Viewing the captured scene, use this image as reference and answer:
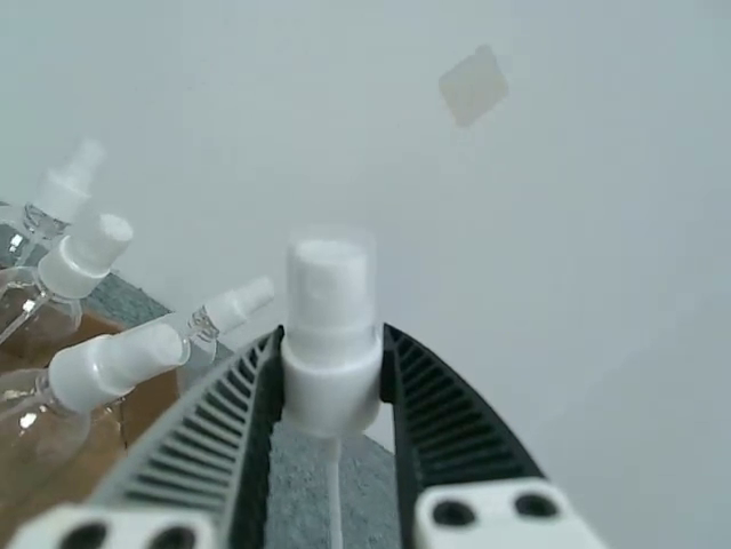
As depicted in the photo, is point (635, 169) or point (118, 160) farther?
point (635, 169)

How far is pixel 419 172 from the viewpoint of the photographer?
491mm

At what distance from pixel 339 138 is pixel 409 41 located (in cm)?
9.5

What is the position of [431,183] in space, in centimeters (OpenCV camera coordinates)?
(6.6, -9.3, 50.1)

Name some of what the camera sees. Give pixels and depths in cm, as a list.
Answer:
- white wall [571, 229]: 57.0 cm

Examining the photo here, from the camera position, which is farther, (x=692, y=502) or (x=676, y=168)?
(x=692, y=502)

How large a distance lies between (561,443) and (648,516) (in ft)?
0.575

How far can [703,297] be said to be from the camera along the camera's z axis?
64.6cm

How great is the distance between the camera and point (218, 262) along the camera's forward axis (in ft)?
1.571

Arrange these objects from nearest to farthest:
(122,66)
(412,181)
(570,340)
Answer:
(122,66)
(412,181)
(570,340)

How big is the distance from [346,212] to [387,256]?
0.251 ft

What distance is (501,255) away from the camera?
1.863ft

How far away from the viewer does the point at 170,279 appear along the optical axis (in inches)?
18.81

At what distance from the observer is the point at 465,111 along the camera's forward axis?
47.2 centimetres

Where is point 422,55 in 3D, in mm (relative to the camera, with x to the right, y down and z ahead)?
(48, -186, 429)

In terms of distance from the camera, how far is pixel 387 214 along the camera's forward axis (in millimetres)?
506

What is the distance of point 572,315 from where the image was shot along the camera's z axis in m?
0.629

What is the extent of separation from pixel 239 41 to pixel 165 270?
20.9 cm
